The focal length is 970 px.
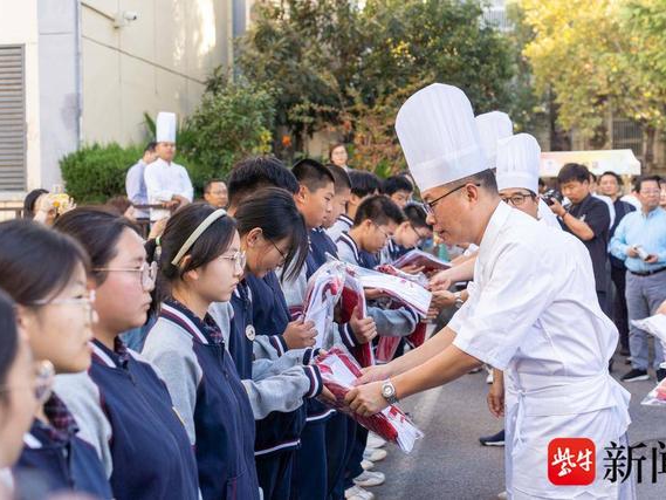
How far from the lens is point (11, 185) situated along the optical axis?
40.5ft

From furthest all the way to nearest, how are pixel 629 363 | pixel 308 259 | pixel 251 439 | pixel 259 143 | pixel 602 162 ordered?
1. pixel 602 162
2. pixel 259 143
3. pixel 629 363
4. pixel 308 259
5. pixel 251 439

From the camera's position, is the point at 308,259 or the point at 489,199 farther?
the point at 308,259

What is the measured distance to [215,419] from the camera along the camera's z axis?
3030 mm

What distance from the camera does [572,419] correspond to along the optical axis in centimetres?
328

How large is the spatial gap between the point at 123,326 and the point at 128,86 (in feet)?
40.3

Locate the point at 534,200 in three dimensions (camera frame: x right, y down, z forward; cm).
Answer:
(113, -28, 542)

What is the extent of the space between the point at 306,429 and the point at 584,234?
213 inches

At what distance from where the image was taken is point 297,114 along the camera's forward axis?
65.6 ft

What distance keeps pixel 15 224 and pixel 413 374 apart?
6.12ft

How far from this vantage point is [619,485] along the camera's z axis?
3.39 metres

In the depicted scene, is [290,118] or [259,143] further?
[290,118]

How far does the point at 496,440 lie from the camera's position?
23.5 ft

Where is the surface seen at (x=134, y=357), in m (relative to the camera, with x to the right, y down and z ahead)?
(-0.53, 0.29, 2.61)

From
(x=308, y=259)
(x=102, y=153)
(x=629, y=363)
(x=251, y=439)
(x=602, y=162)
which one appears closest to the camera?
(x=251, y=439)

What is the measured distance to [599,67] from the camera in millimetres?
32888

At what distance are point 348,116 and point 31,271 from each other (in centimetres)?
1799

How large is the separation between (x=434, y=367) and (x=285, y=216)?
94 cm

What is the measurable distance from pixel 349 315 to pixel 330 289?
0.35 meters

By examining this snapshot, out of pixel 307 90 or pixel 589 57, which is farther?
pixel 589 57

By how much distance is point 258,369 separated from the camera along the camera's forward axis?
3.90m

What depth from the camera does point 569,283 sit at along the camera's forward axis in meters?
3.30

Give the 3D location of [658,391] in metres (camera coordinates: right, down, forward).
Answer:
(1.16, 0.51, 3.44)
